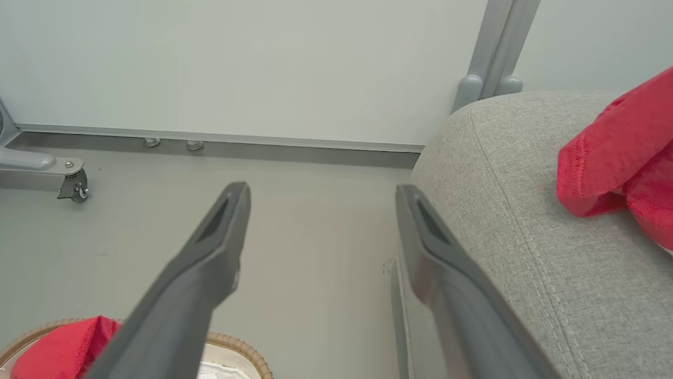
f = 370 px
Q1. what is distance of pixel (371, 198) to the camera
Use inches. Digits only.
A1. 29.3

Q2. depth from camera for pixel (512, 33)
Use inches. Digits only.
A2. 23.8

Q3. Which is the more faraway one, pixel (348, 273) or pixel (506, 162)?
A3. pixel (348, 273)

